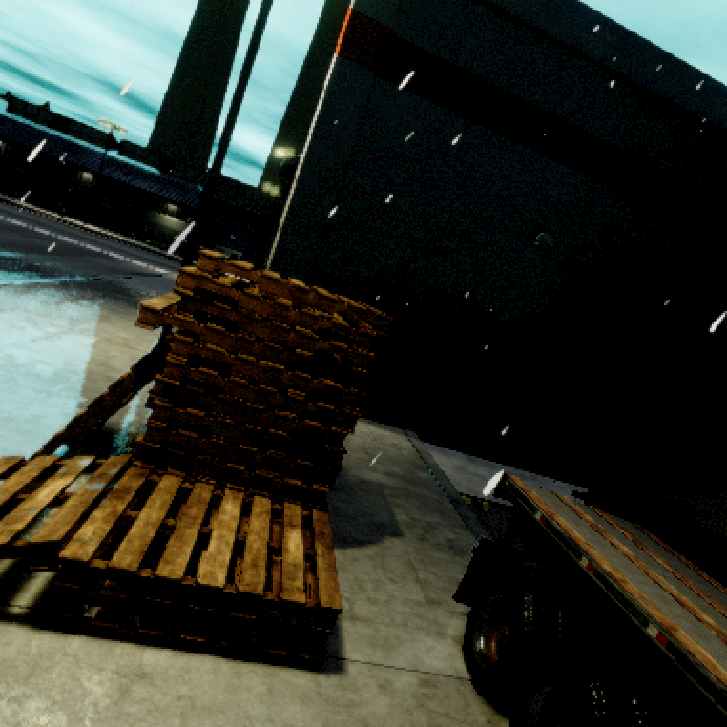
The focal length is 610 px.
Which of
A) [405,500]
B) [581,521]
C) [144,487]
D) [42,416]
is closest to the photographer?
[581,521]

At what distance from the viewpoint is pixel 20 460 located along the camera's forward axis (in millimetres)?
6062

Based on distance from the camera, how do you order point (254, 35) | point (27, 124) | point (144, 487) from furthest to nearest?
point (27, 124) > point (254, 35) > point (144, 487)

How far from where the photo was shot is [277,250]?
560 inches

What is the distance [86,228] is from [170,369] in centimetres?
6039

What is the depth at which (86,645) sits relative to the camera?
14.5ft

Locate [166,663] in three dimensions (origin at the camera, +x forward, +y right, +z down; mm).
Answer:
(4420, -1313, 2088)

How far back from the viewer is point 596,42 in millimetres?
14158

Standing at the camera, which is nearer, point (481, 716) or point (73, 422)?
point (481, 716)

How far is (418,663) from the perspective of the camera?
16.9ft

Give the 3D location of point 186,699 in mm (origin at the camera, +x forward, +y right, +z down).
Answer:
(4115, -1111, 2194)

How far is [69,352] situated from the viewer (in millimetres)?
12343

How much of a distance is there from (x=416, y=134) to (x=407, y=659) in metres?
12.1

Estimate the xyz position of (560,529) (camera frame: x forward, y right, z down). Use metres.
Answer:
(5.24, 1.80, 1.51)

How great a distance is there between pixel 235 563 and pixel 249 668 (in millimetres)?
999

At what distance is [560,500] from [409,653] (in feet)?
8.12

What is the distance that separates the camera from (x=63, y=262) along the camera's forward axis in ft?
95.6

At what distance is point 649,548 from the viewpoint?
235 inches

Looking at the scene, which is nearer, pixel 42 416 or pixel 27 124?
pixel 42 416

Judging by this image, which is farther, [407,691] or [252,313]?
[252,313]

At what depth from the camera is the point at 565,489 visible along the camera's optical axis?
14.9m

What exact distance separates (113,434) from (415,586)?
14.9 ft

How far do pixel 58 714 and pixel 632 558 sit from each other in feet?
14.6
